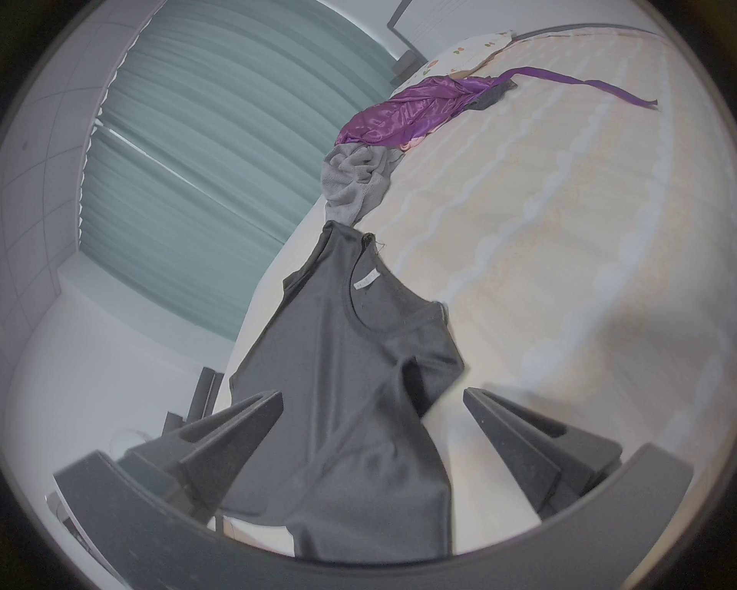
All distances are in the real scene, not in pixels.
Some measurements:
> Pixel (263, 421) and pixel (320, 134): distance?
around 170.0 centimeters
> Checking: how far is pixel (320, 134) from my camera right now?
around 119.9 centimeters
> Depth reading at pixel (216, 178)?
around 120.1 centimeters
